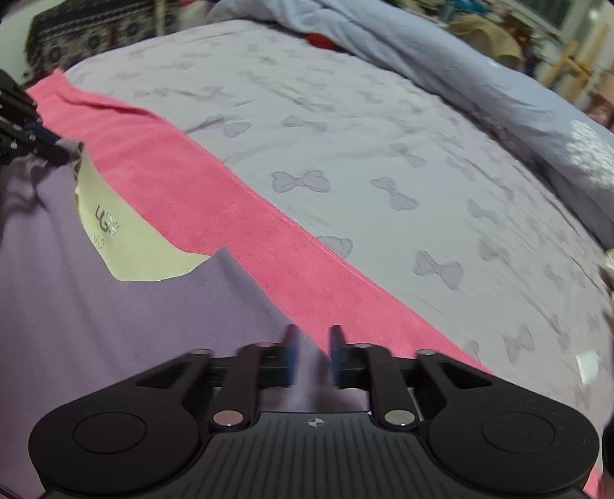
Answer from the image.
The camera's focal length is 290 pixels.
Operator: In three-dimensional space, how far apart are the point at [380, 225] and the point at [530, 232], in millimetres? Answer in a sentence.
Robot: The distance from the point at [380, 225] to the point at [530, 232] is 281 millimetres.
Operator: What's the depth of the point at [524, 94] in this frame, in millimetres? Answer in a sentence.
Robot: The camera sees the point at [524, 94] at a depth of 427 millimetres.
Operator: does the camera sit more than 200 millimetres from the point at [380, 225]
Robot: yep
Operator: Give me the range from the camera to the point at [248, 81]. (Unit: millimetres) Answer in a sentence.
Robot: The point at [248, 81] is at a depth of 390 millimetres.
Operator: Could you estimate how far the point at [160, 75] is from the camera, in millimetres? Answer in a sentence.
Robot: The point at [160, 75] appears at a camera distance of 366 millimetres.
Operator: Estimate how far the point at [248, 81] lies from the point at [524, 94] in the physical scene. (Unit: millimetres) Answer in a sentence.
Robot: The point at [248, 81] lies at a distance from the point at [524, 94] of about 555 millimetres.
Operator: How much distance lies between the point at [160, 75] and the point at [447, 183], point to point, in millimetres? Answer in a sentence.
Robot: Measured in 3D, the distance from the point at [160, 75] to the point at [447, 183] is 465 millimetres.
